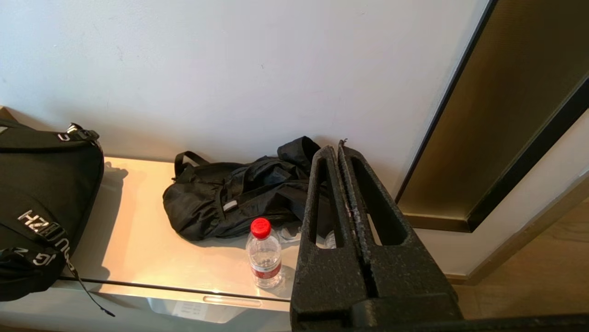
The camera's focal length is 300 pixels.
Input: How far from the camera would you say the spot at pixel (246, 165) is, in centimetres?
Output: 72.6 cm
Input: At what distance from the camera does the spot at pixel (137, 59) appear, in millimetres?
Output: 605 mm
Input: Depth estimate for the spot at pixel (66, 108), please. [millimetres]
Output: 724 mm
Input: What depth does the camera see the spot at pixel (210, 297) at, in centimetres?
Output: 60.4 cm
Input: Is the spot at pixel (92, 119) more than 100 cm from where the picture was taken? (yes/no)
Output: no
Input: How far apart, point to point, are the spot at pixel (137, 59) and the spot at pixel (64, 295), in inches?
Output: 21.3 in
